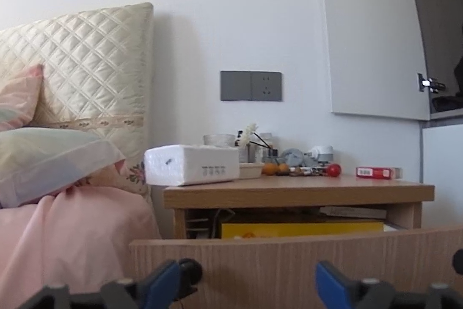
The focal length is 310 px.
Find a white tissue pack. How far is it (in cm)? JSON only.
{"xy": [174, 164], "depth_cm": 43.5}
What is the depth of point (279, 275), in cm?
24.5
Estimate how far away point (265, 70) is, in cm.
83.0
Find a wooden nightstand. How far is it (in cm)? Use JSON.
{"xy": [402, 199], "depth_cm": 42.0}
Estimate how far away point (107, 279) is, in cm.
33.6
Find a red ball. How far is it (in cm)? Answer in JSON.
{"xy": [334, 170], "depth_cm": 65.0}
